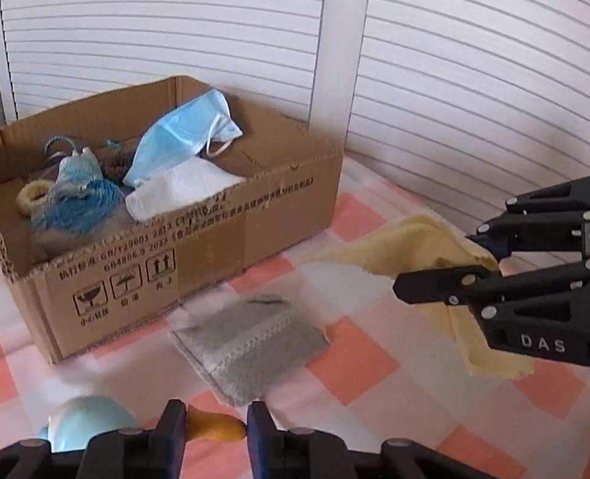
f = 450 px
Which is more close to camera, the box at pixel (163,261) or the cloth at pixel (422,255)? The cloth
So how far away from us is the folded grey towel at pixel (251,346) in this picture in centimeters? 26.5 centimetres
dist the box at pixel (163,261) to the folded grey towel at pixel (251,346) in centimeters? 7.5 centimetres
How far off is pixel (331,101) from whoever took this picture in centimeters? 54.4 centimetres
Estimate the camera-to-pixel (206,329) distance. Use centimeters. 27.2 centimetres
